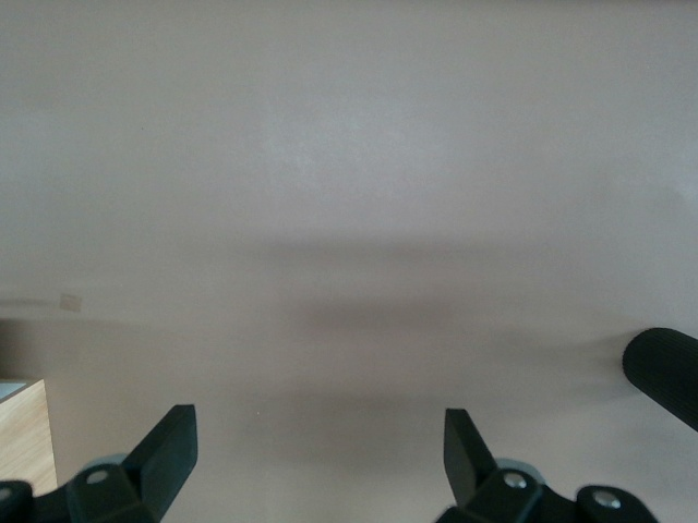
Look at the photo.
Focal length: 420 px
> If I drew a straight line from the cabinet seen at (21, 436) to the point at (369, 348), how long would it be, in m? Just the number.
0.48
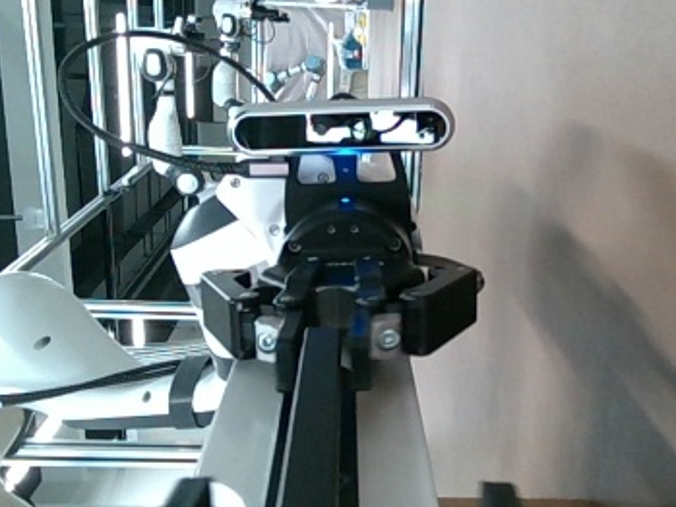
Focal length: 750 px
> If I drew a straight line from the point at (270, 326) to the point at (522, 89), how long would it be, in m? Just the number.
0.36
